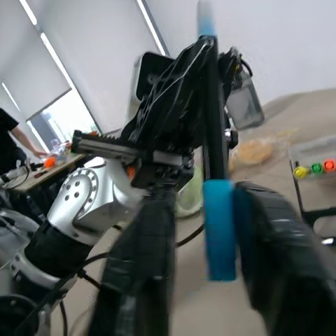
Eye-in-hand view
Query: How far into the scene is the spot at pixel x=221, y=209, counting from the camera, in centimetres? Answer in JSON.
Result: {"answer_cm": 8.7}
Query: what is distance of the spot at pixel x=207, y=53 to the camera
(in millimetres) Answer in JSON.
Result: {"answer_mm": 106}
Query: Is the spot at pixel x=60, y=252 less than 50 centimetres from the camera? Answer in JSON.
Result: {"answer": true}
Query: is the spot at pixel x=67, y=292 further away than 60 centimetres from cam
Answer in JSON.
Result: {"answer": false}
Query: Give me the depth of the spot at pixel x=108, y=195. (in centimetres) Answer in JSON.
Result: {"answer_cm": 23.4}
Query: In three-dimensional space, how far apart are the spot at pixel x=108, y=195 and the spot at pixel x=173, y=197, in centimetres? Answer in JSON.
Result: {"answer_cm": 15.6}
